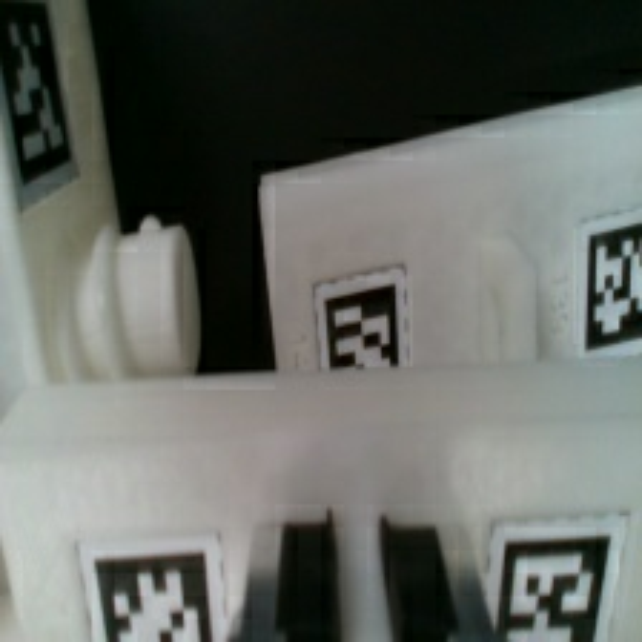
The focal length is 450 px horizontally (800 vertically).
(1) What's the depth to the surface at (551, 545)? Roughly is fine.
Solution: The camera is 0.07 meters from the surface at (551, 545).
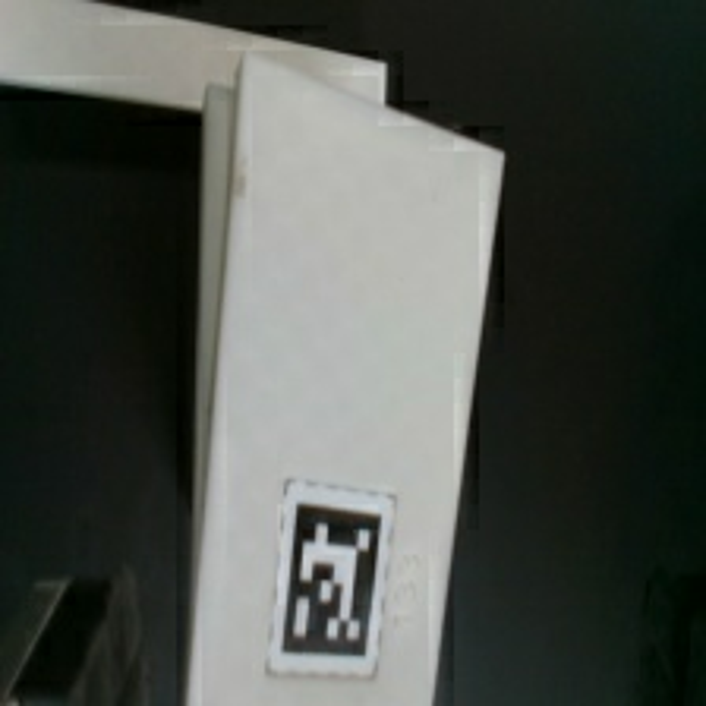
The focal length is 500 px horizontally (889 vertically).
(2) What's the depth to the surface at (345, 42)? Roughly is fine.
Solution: The camera is 0.26 meters from the surface at (345, 42).
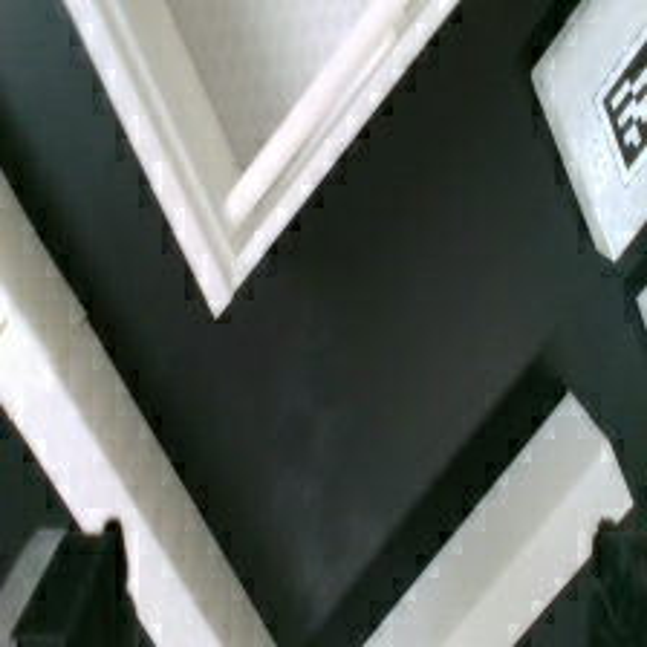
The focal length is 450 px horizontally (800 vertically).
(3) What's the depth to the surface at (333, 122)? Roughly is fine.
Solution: The camera is 0.13 meters from the surface at (333, 122).
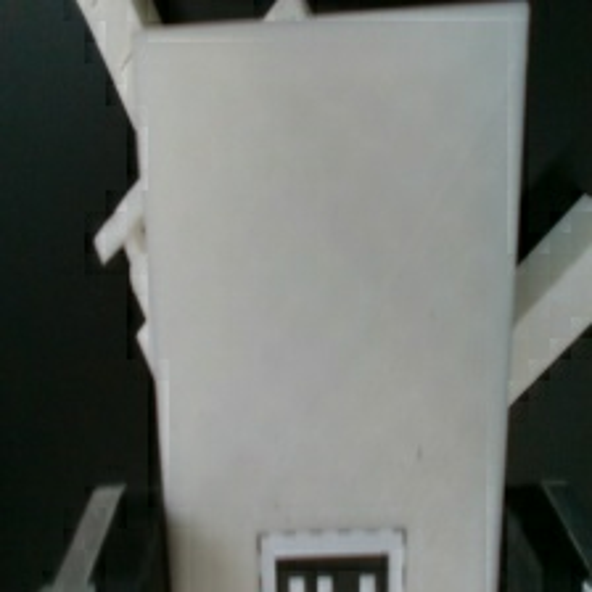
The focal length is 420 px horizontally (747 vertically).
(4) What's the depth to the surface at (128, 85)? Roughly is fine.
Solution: The camera is 0.21 meters from the surface at (128, 85).
